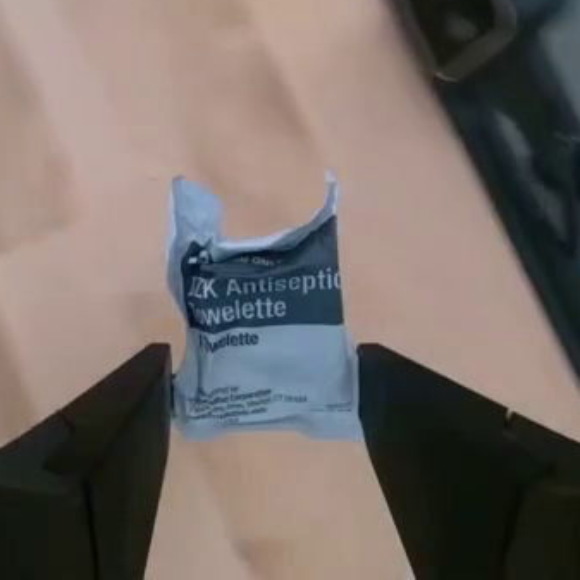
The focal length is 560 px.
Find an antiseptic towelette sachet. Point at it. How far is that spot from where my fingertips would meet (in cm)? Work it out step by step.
Where the fingertips would meet: pixel (269, 372), depth ≈ 11.0 cm
Antiseptic towelette sachet: pixel (264, 333), depth ≈ 10.4 cm
Forward = object depth − fingertip depth = 10.4 − 11.0 = -0.6 cm
Right of the fingertips ≈ -0.1 cm
Down from the fingertips ≈ -0.8 cm
Total distance = √(forward² + right² + down²) = √((-0.6)² + (-0.1)² + (-0.8)²) = 1.0 cm
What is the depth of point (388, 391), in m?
0.09
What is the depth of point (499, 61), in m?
0.24
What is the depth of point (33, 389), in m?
0.21
